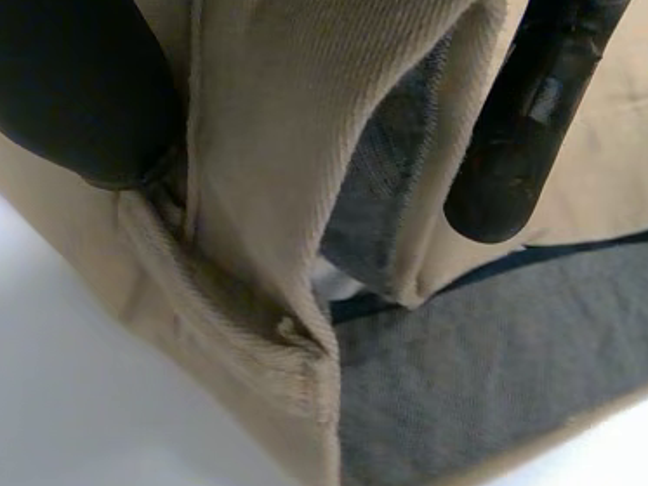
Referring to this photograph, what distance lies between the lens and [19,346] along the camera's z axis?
13.3cm

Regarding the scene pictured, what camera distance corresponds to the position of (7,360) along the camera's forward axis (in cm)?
13.1

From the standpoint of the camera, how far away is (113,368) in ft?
0.454

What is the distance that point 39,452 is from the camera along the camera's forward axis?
0.421 feet

